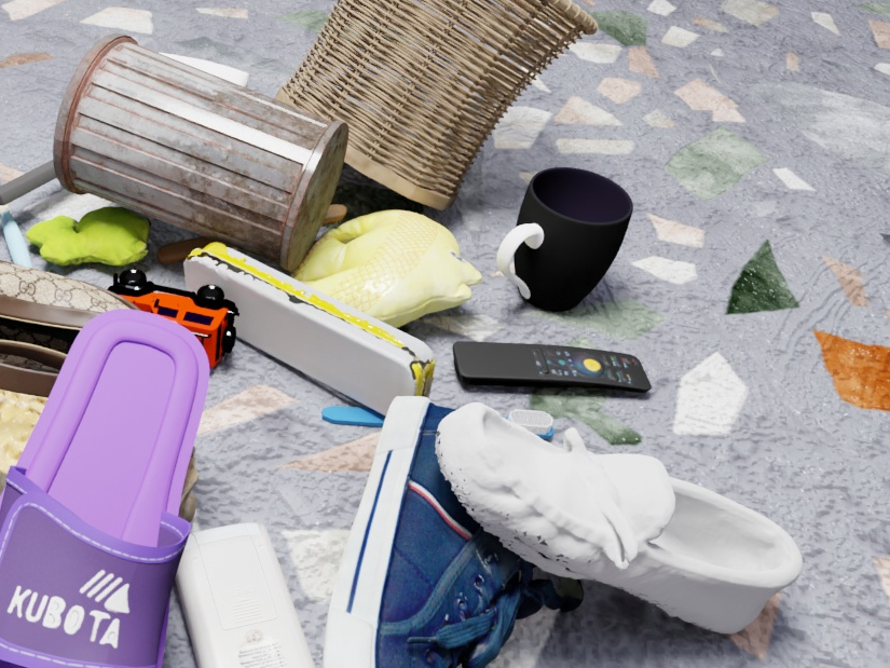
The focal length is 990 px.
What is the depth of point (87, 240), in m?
0.79
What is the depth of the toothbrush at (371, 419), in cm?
70.5
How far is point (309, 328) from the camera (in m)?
0.70
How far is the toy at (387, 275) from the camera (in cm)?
79.6
